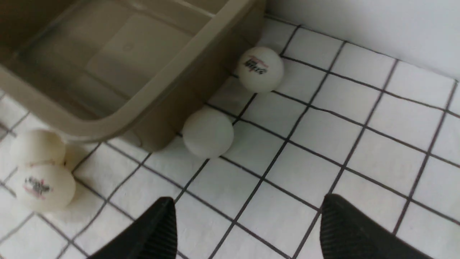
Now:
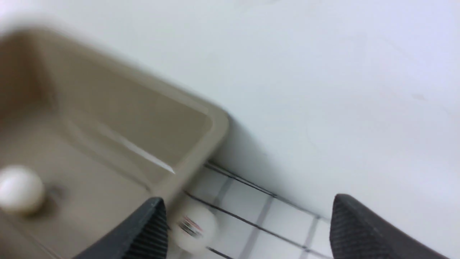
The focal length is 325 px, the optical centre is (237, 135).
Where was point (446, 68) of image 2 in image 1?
out of view
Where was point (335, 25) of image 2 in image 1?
out of view
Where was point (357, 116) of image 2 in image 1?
out of view
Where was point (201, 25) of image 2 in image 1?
out of view
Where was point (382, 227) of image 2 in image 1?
on the gripper
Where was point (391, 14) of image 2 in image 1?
out of view
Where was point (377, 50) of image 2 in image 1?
out of view
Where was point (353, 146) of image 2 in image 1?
out of view
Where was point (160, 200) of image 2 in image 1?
on the gripper
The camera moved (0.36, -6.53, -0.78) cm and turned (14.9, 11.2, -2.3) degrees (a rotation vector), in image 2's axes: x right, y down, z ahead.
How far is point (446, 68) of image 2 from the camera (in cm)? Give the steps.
Same point in image 1: out of view, so can't triangulate
Depth by eye ~ 17.4 cm
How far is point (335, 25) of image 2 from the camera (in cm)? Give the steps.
Same point in image 1: out of view, so can't triangulate
Depth by eye ~ 19.1 cm
